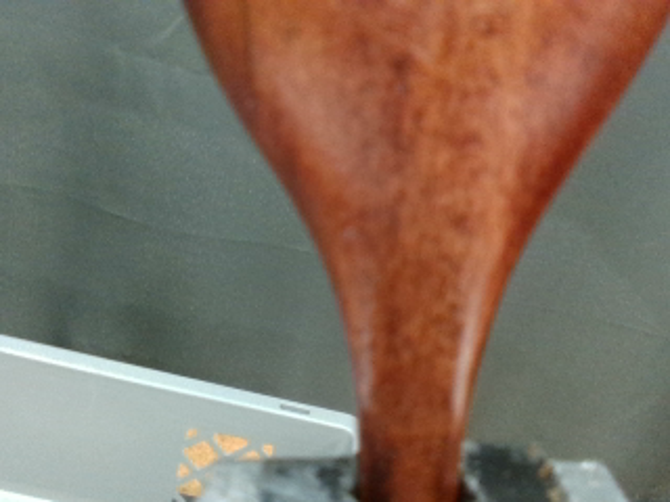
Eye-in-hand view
Tell me how far into the scene pixel (x=277, y=260) sits, measured from the camera. (Unit: centimeters) About 55.7 centimetres
Tell me how far into the scene pixel (x=237, y=206) sits, measured from the camera. (Unit: centimeters) About 53.5 centimetres
Tell me how far into the scene pixel (x=350, y=431) sits, measured from the camera. (Unit: centimeters) About 42.9 centimetres
Tell me how far into the scene pixel (x=103, y=126) sits, measured from the camera. (Unit: centimeters) About 50.8 centimetres
Tell me how far into the scene pixel (x=143, y=197) sits, measured from the camera. (Unit: centimeters) About 53.3 centimetres
Tell me how far into the scene pixel (x=622, y=452) sits, measured from the camera. (Unit: centimeters) About 64.9 centimetres
Is pixel (x=551, y=423) more than 100 centimetres from where the picture was taken? Nope
Q: distance between pixel (x=143, y=197) and pixel (x=237, y=206)? (Unit: centimeters) About 7.8 centimetres
